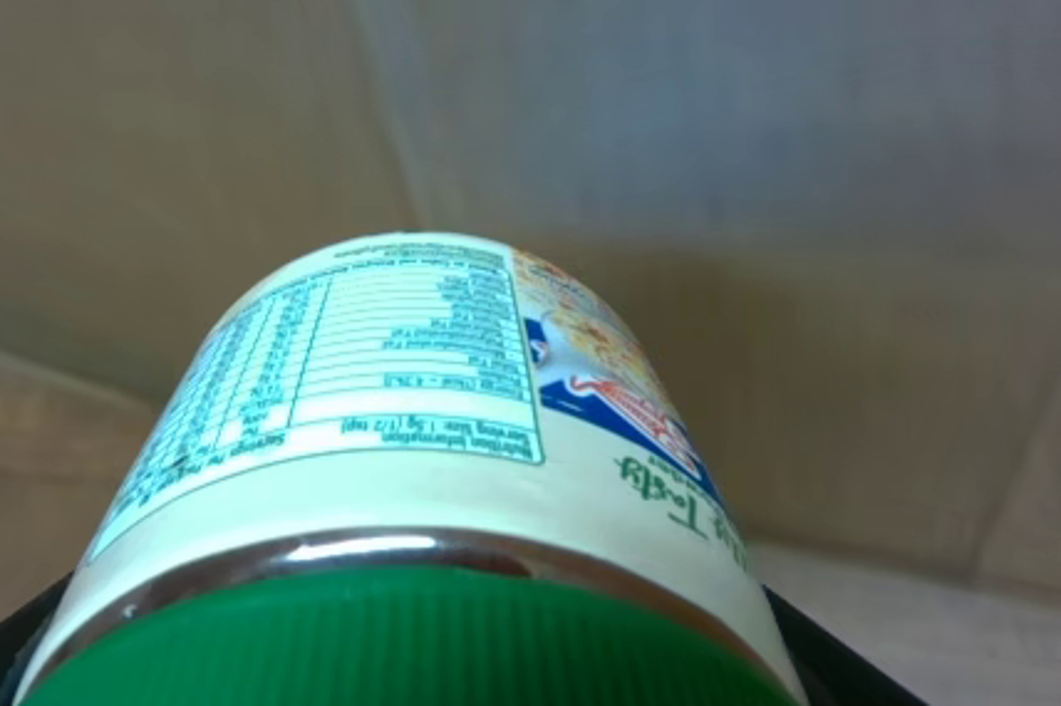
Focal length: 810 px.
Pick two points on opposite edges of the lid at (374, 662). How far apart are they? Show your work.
Actual span ≈ 4.9 cm
Edges: (62, 664), (739, 660)
Span in the image = √((739 - 62)² + (664 - 660)²) = 677 px
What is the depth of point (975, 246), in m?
0.155
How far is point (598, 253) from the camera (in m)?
0.195
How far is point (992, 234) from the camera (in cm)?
15.1
